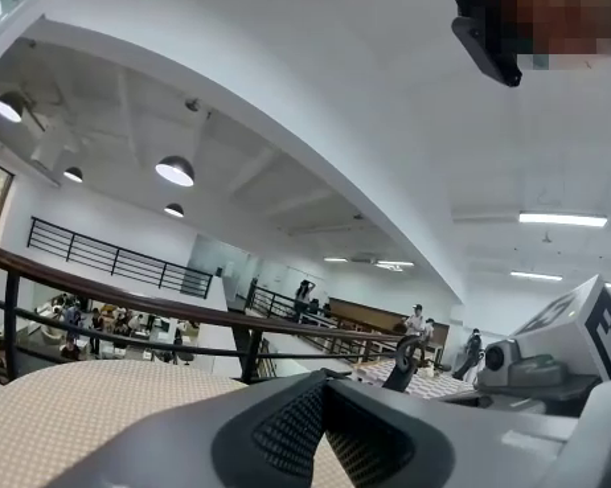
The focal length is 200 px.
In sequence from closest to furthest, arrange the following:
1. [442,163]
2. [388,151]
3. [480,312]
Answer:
[388,151], [442,163], [480,312]

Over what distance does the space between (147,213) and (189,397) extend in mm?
7041

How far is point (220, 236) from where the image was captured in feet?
21.959

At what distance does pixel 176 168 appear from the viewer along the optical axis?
7.314 feet

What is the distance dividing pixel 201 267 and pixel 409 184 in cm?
685.4

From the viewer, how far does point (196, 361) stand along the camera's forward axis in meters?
4.535

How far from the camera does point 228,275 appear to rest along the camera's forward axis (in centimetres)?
730.6

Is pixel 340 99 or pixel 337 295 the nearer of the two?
pixel 340 99

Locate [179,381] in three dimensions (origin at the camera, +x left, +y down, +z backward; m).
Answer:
(0.507, 0.509, -0.594)

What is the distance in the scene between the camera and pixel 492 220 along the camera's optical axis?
314.1 cm

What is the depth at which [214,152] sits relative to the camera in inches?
177.51

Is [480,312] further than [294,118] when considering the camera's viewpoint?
Yes

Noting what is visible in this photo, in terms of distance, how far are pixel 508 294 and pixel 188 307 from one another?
24.218 ft

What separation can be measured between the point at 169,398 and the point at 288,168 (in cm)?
454.1

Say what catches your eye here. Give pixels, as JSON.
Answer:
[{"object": "railing", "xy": [101, 292]}]

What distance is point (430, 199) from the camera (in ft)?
9.807

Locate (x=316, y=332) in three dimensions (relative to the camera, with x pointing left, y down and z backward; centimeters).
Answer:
(-8.1, 68.0, -142.6)

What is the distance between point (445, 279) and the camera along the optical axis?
3353 millimetres
